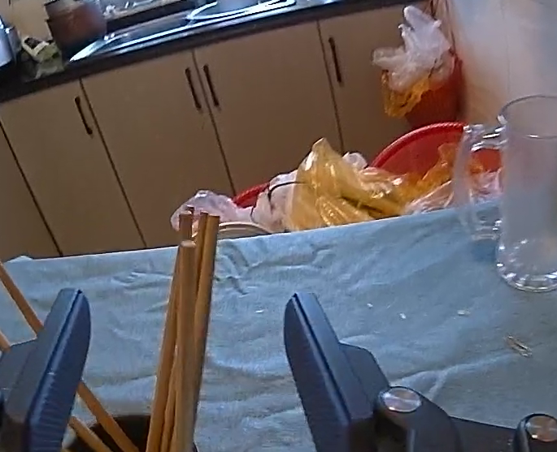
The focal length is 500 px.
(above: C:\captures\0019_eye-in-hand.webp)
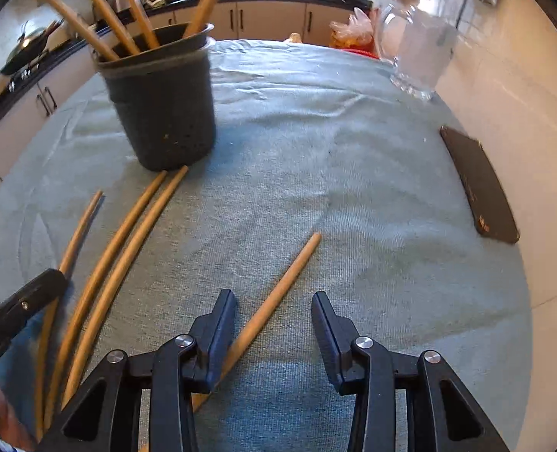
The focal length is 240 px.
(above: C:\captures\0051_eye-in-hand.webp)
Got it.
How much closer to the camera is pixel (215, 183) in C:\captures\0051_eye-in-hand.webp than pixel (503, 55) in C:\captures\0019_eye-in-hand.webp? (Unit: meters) 0.675 m
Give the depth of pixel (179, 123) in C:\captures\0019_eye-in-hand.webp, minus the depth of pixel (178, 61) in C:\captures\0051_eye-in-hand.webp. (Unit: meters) 1.356 m
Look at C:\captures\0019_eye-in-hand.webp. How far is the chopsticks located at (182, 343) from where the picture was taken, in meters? about 0.216 m
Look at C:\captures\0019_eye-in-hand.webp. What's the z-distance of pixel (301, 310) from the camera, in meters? about 0.115 m
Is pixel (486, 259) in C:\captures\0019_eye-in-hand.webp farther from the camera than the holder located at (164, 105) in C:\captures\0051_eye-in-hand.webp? yes
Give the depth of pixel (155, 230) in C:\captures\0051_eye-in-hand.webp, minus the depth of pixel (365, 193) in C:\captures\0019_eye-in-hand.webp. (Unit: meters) -0.700 m
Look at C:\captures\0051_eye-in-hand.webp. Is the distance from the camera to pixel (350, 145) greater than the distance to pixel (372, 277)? yes
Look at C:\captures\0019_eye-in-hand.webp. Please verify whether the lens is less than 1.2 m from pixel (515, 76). yes
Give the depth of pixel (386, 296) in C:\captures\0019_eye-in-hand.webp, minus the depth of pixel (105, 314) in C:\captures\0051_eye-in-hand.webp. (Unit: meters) 0.335 m
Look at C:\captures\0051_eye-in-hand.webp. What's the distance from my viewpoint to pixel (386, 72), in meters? about 0.321 m
